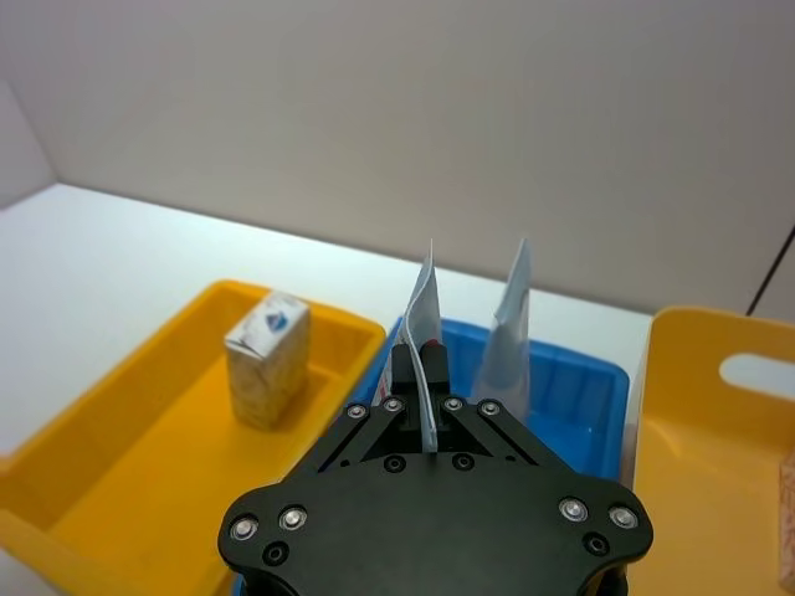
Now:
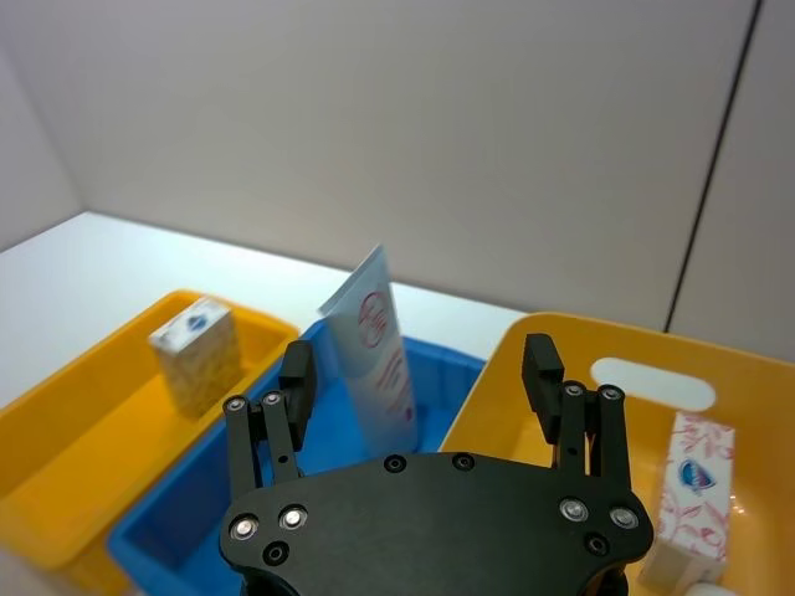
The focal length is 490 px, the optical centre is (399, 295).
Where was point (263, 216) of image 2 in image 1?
[291, 195]
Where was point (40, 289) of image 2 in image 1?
[27, 277]
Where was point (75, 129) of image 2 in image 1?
[53, 89]
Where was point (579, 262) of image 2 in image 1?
[663, 251]
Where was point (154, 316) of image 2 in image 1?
[202, 312]
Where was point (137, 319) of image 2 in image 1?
[180, 316]
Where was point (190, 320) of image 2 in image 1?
[269, 319]
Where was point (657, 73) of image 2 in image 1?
out of view
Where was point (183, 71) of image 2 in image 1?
[208, 25]
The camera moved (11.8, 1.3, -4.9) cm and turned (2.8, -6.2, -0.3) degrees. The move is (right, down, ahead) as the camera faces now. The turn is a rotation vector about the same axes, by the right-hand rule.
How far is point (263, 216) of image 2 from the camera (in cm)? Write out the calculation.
Match in image 1: (291, 195)
Lens distortion: small
Without the rotation = (291, 195) rotated by (-2.8, 6.2, 0.3) degrees = (347, 221)
Disparity in x = 347 − 263 = 84 px
Pixels from centre = 347 − 399 = -52 px
Depth = (focal length × move right − pixels from centre × move ahead) ÷ disparity = (490 × 11.8 − (-52) × (-4.9)) ÷ 84 = (5782 − 254.8) ÷ 84 = 5527.2 ÷ 84 = 65.8 cm
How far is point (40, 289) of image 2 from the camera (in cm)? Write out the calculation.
Match in image 1: (27, 277)
Lens distortion: small
Without the rotation = (27, 277) rotated by (-2.8, 6.2, 0.3) degrees = (105, 300)
Disparity in x = 105 − 40 = 65 px
Pixels from centre = 105 − 399 = -294 px
Depth = (focal length × move right − pixels from centre × move ahead) ÷ disparity = (490 × 11.8 − (-294) × (-4.9)) ÷ 65 = (5782 − 1440.6) ÷ 65 = 4341.4 ÷ 65 = 66.8 cm
